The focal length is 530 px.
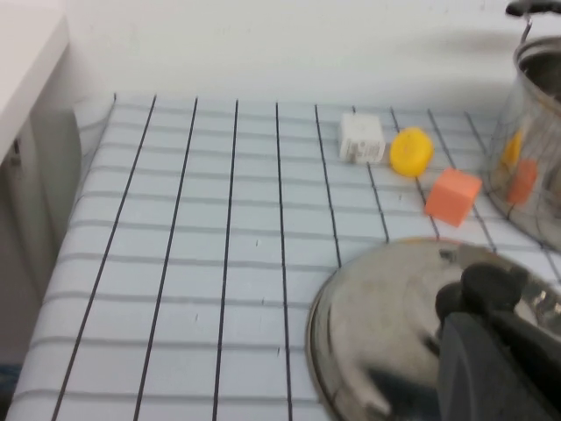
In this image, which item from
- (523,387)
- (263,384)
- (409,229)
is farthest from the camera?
(409,229)

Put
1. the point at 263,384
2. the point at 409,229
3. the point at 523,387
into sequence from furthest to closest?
the point at 409,229 > the point at 263,384 > the point at 523,387

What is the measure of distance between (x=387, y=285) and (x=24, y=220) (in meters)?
0.518

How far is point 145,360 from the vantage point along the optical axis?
0.379 metres

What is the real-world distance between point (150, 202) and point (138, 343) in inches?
6.64

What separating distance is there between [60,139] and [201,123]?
0.224 meters

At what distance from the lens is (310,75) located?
27.13 inches

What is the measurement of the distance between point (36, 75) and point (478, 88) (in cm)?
54.3

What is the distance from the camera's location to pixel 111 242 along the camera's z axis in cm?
47.0

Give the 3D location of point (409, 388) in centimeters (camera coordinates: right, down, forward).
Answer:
(9.1, 11.7, 36.5)

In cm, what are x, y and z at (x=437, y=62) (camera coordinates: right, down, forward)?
(20.7, -20.0, 68.5)

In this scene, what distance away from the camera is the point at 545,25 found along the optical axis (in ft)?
2.160

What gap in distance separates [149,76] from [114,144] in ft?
0.444

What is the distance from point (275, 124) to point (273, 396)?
1.247ft

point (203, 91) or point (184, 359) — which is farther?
point (203, 91)

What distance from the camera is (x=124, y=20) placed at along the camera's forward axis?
0.637 meters

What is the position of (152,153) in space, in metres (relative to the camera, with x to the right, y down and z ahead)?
(-0.138, -0.072, 0.585)

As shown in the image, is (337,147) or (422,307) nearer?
(422,307)

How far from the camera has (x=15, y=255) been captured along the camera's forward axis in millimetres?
779

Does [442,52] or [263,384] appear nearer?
[263,384]

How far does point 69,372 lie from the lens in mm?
367

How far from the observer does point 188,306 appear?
1.380 feet

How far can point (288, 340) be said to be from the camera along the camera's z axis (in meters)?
0.404
